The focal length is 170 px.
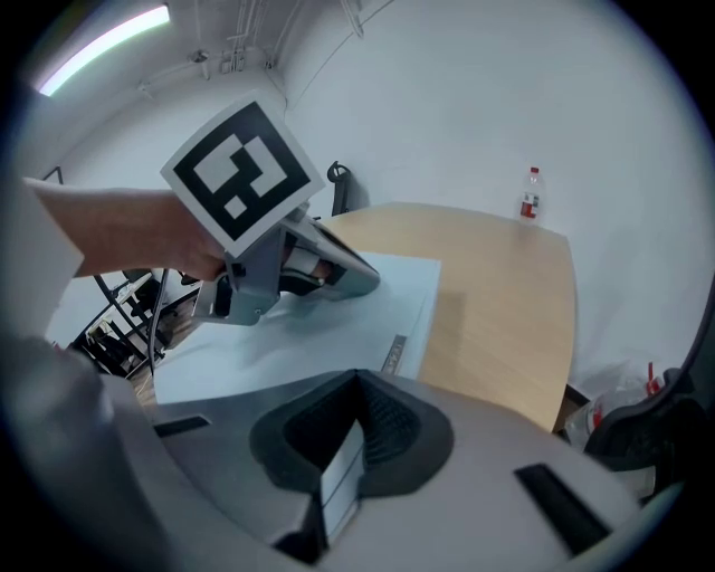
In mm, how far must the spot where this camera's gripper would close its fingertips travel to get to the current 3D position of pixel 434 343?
130

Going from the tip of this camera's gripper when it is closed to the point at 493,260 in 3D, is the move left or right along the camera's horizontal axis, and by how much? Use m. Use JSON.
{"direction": "right", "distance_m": 0.306}

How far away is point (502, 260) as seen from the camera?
0.316 meters

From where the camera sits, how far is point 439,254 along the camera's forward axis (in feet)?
1.232

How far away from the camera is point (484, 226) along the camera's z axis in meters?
0.509

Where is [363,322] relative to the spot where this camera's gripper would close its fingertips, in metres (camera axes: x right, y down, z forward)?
(0.010, -0.016, 0.060)

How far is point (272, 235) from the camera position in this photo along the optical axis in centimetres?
9.3

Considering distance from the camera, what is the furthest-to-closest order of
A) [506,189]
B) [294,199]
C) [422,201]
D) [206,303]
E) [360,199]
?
[360,199] → [422,201] → [506,189] → [206,303] → [294,199]

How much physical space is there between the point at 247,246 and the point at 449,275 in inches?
12.61

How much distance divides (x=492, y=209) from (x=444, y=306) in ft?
2.379

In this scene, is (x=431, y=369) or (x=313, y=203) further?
(x=313, y=203)

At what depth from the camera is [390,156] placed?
941 millimetres

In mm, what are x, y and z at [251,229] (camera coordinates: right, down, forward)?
(-59, -31, 80)

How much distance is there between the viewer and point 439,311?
0.233 meters

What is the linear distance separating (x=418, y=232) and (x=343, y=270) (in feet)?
1.447

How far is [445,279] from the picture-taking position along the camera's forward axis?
29.2cm

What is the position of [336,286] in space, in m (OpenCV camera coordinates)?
(-0.022, 0.001, 0.158)

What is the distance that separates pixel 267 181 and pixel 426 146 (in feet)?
3.397

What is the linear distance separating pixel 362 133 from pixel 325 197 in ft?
3.096

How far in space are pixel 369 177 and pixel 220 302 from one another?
137.4cm

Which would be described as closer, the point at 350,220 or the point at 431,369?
the point at 431,369

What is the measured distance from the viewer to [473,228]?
0.500 m

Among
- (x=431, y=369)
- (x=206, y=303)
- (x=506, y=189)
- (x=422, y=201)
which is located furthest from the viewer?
(x=422, y=201)

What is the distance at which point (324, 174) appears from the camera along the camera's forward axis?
1.682 metres

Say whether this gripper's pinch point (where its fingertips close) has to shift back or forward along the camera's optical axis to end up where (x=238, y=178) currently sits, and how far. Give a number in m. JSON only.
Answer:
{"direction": "back", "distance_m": 0.040}

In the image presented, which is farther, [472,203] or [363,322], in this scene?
[472,203]

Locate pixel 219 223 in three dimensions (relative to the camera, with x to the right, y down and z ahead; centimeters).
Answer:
(-7.6, -3.3, 7.2)
